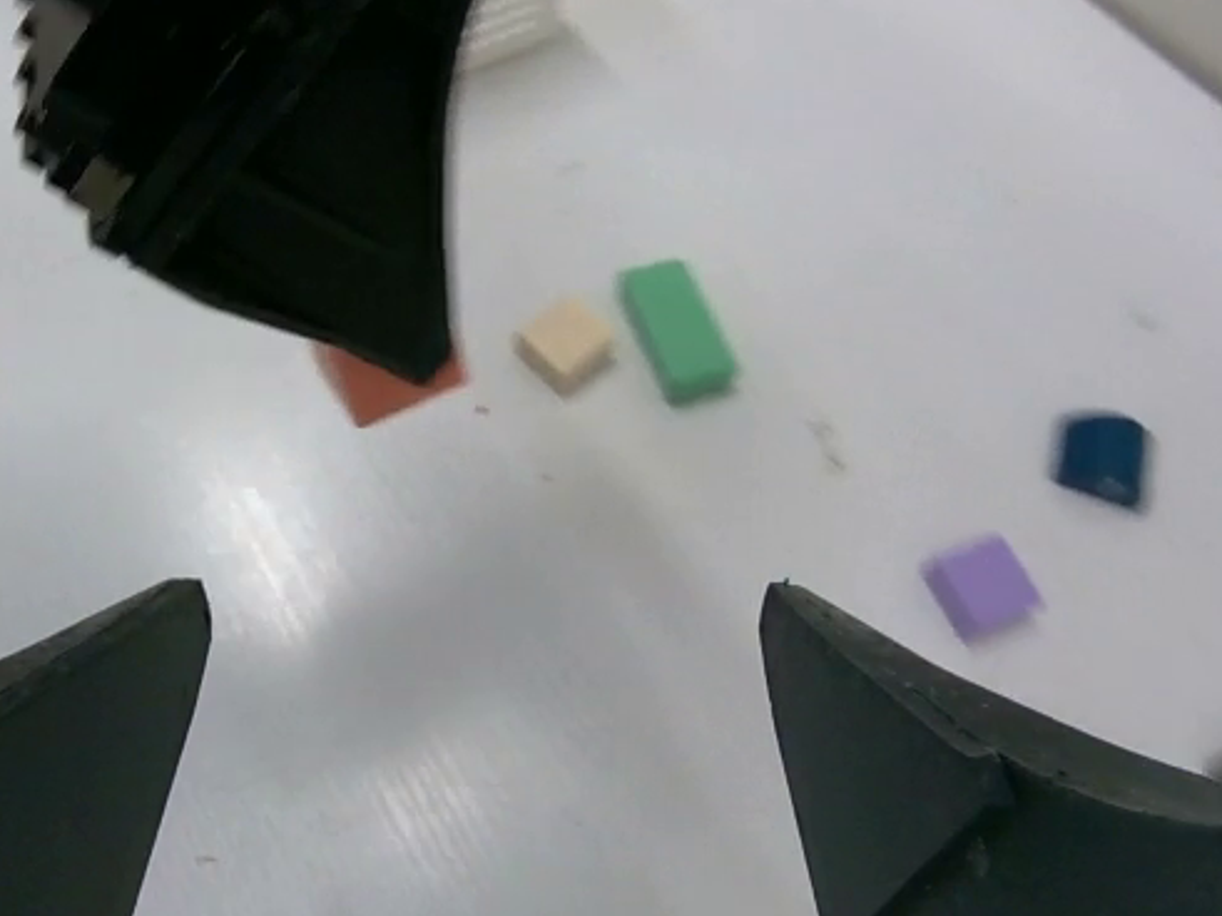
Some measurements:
The green block seen at (663, 302) lies, in relation to the purple cube seen at (979, 581), on the left side of it in the image.
For the dark blue block seen at (1101, 449) to be centred across the width of the image, it must move to the left.
For the green block seen at (663, 302) versus the purple cube seen at (979, 581) in the camera frame, the vertical direction is up.
Sliding the green block seen at (663, 302) over to the dark blue block seen at (1101, 449) would move it in the image in this vertical direction: down.
